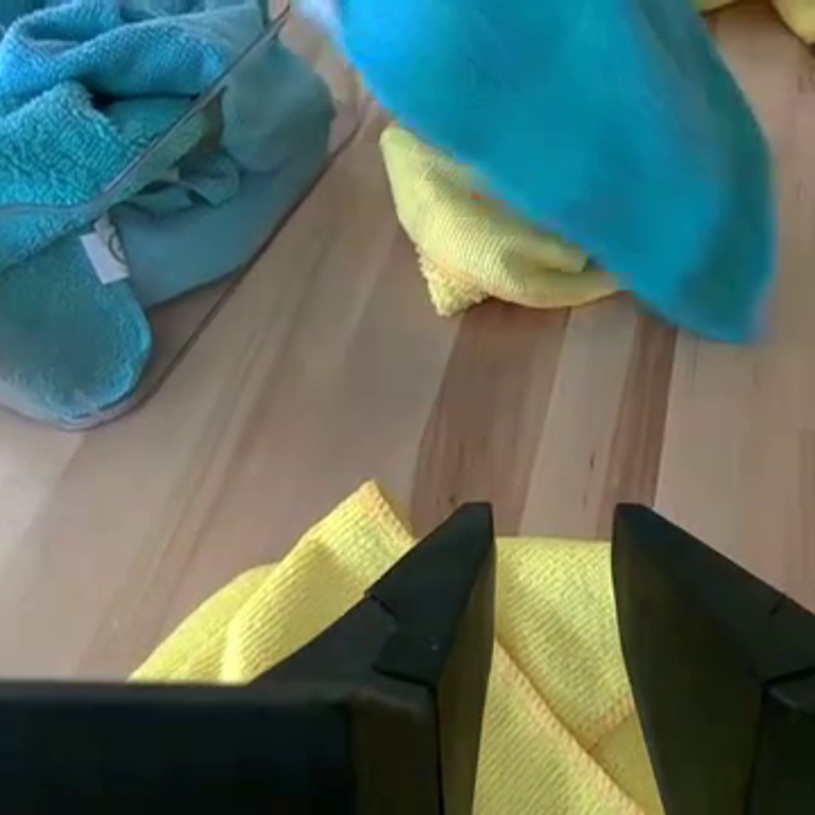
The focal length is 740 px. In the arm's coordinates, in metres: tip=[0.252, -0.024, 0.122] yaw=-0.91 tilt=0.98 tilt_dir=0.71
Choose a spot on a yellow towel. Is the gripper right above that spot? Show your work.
Yellow towel: pixel (562, 750)
Where the gripper would land: (564, 729)
Offset right in the image ≈ 0.000 m
Offset up in the image ≈ -0.005 m
Image right, in the arm's axes = (cos(yaw), sin(yaw)) = (cos(-0.91), sin(-0.91)) = (0.614, -0.790)
Image up, in the arm's axes = (-sin(yaw), cos(yaw)) = (0.790, 0.614)
Move = offset right × image right + offset up × image up = 0.000 × (0.614, -0.790) + (-0.005) × (0.790, 0.614) = (-0.004, -0.003) m
Target = tip + move = (0.252, -0.024) + (-0.004, -0.003) = (0.248, -0.027) m
Distance to move = √((-0.004)² + (-0.003)²) = 0.005 m
Lined up (within 0.02 m)? 0.005 < 0.02, so yes
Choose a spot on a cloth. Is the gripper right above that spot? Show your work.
Cloth: pixel (485, 256)
Where the gripper would land: (564, 729)
Offset right in the image ≈ -0.021 m
Offset up in the image ≈ 0.170 m
Image right, in the arm's axes = (cos(yaw), sin(yaw)) = (cos(-0.91), sin(-0.91)) = (0.614, -0.790)
Image up, in the arm's axes = (-sin(yaw), cos(yaw)) = (0.790, 0.614)
Move = offset right × image right + offset up × image up = -0.021 × (0.614, -0.790) + 0.170 × (0.790, 0.614) = (0.121, 0.121) m
Target = tip + move = (0.252, -0.024) + (0.121, 0.121) = (0.373, 0.097) m
Distance to move = √(0.121² + 0.121²) = 0.171 m
Lined up (within 0.02 m)? 0.171 ≥ 0.02, so no
